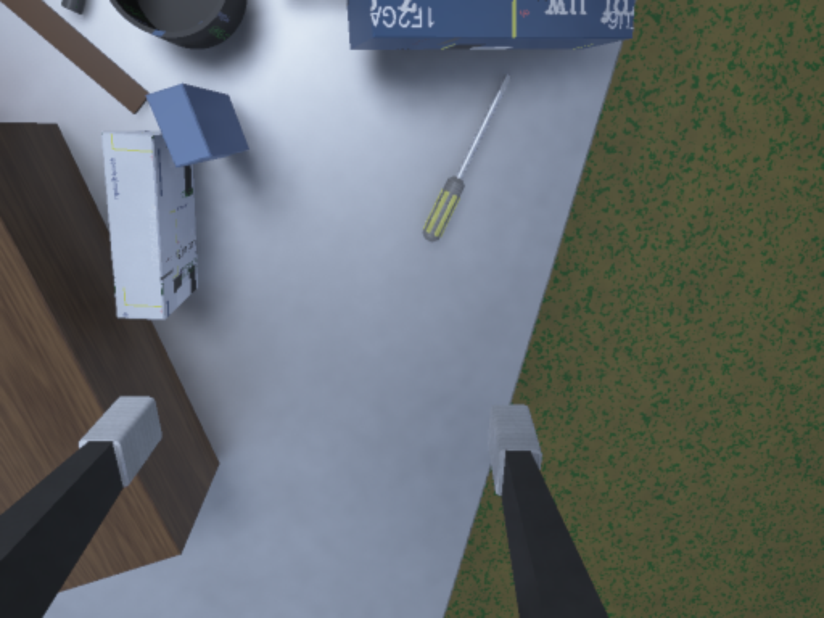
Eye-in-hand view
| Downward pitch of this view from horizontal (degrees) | 72 |
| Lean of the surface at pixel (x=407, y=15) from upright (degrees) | 74 |
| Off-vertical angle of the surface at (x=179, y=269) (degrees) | 0 |
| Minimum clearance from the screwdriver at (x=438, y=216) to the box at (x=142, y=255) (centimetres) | 14.1 |
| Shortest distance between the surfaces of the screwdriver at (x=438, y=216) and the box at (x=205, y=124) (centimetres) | 11.5 |
